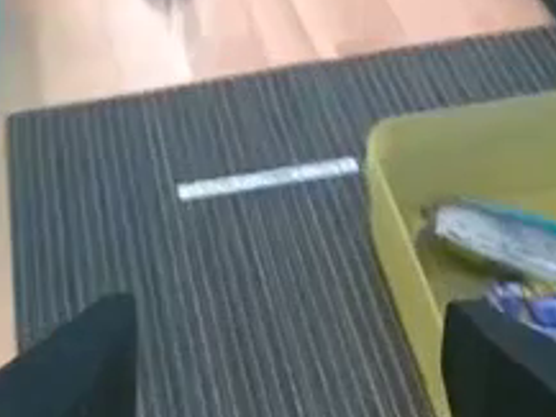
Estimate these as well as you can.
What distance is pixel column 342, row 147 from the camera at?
48cm
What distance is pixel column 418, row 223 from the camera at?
44cm
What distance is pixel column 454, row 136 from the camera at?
42cm
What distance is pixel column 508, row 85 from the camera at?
51cm
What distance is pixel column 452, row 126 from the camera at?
41cm
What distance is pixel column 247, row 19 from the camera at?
55cm
